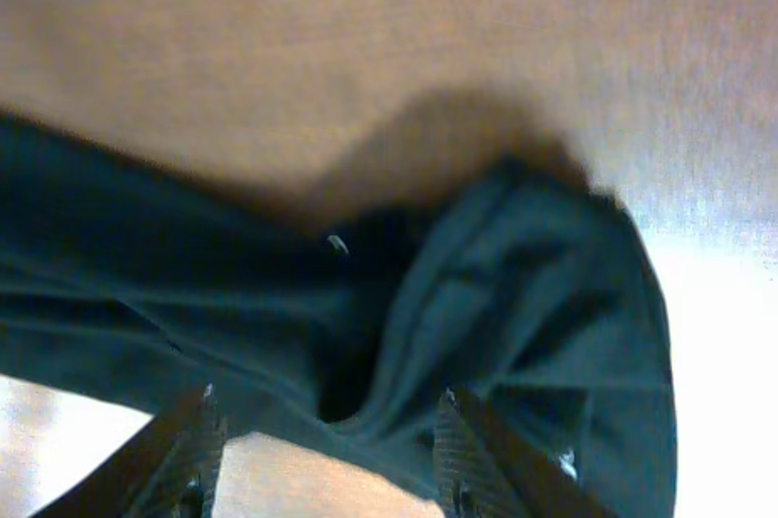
The gap from the gripper tips to the black garment at column 4, row 251 is around 11 inches.
